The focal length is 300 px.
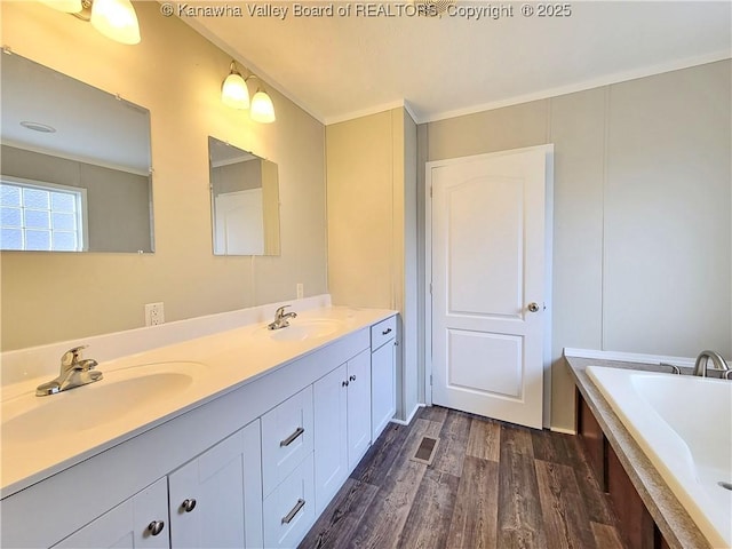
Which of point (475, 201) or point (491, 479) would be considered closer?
point (491, 479)

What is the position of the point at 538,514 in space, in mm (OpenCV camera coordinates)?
(835, 1162, 1449)

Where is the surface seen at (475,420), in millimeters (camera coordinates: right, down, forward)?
(842, 1125, 2305)

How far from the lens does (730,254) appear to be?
5.63ft

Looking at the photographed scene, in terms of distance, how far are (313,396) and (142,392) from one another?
0.64 metres

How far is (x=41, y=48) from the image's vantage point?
1003 millimetres

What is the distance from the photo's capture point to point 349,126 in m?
2.38

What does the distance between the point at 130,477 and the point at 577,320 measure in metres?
2.42

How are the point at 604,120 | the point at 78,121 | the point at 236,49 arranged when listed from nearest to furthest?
the point at 78,121 → the point at 236,49 → the point at 604,120

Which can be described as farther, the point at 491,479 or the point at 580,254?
the point at 580,254

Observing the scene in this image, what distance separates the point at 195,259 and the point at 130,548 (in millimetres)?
1089

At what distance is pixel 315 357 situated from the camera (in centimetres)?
134

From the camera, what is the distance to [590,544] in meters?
1.29

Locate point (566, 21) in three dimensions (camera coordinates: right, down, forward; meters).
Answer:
(0.99, -1.25, 1.47)

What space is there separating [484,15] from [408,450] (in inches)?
97.1

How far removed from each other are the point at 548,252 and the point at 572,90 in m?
1.09

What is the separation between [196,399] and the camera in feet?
2.71

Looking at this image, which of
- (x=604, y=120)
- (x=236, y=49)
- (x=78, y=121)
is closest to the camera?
(x=78, y=121)

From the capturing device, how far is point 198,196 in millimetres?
1486

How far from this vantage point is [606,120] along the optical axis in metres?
1.95

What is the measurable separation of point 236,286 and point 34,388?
34.5 inches

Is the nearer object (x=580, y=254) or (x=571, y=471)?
(x=571, y=471)

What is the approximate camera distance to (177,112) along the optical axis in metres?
1.39
